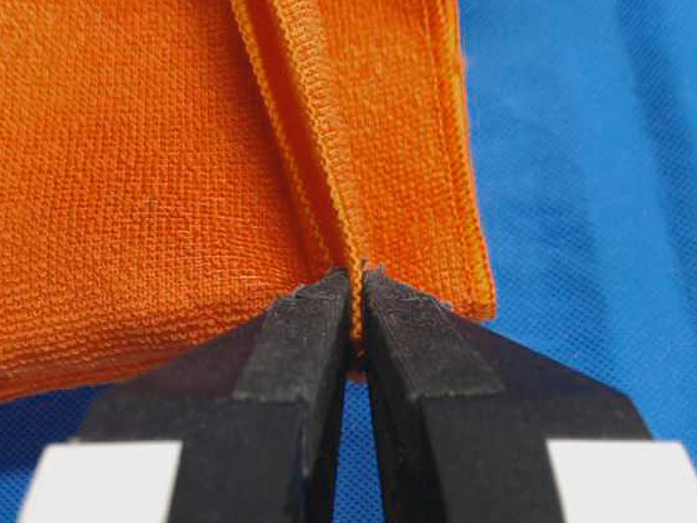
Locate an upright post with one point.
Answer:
upright post not visible
